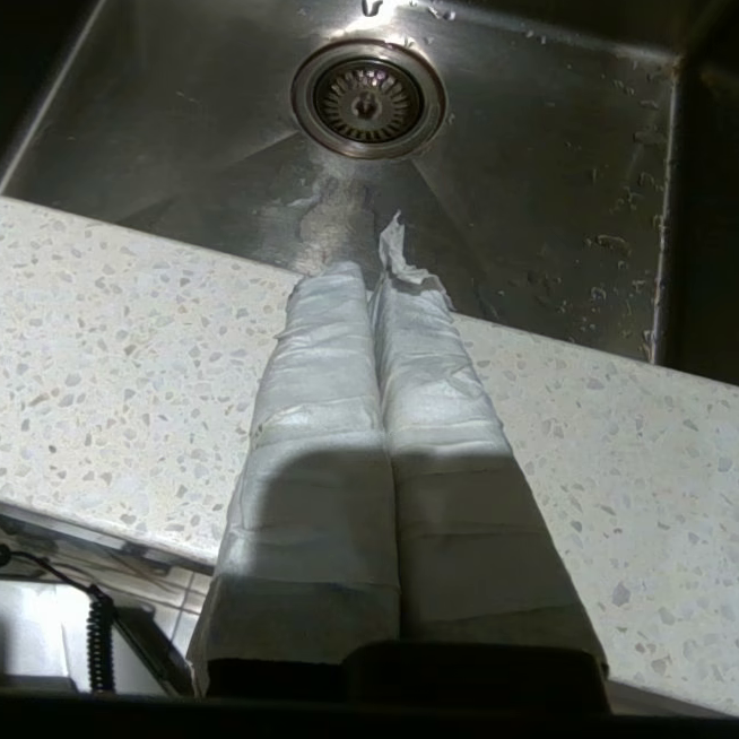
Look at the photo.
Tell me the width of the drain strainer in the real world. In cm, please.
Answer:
approx. 12 centimeters
